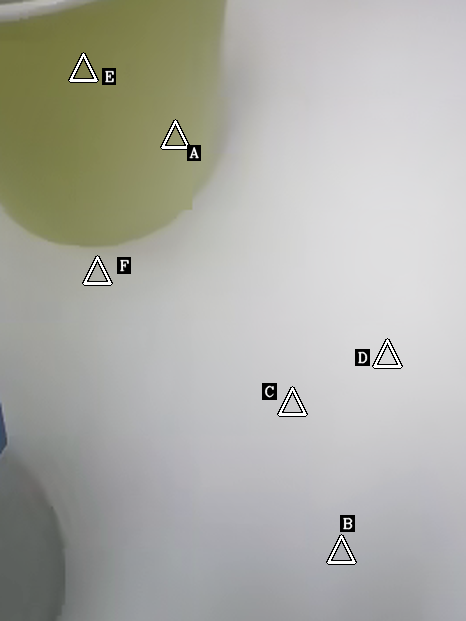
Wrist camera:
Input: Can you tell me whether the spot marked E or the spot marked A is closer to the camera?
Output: the spot marked E
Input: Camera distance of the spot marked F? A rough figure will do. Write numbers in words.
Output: four hundred forty-eight millimetres
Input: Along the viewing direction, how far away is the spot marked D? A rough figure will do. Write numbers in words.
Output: four hundred twenty-two millimetres
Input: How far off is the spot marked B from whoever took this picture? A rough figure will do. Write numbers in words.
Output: three hundred eighty-five millimetres
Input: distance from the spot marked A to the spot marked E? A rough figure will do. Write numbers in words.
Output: one hundred one millimetres
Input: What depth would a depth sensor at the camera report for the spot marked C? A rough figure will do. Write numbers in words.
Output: four hundred fourteen millimetres
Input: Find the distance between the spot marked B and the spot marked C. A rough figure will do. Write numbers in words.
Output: eighty-two millimetres
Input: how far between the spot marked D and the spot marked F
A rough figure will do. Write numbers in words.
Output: one hundred eighty-eight millimetres
